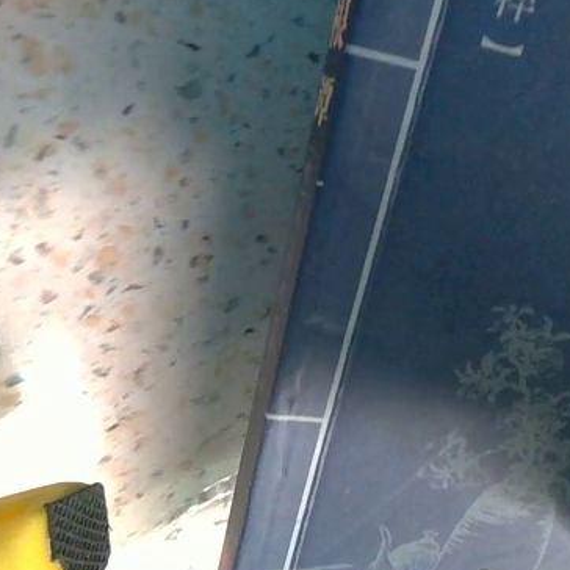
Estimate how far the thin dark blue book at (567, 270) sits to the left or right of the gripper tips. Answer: 2.8 cm right
